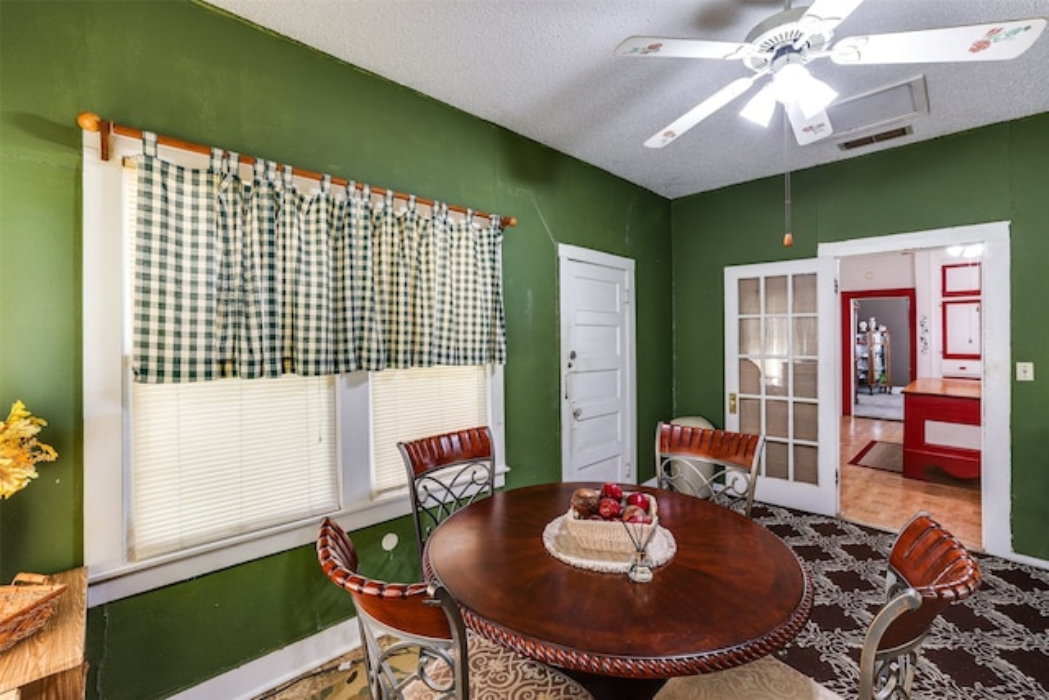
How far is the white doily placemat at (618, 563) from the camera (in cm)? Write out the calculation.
Endpoints: (542, 540), (675, 553)
Real size ~ 38.9 cm
Size in pixels = sqrt((675 - 542)**2 + (553 - 540)**2) = 134 px
Focal length ~ 470 px
Depth = focal length * real size / size in pixels = 470 * 38.9 / 134 = 136.4 cm
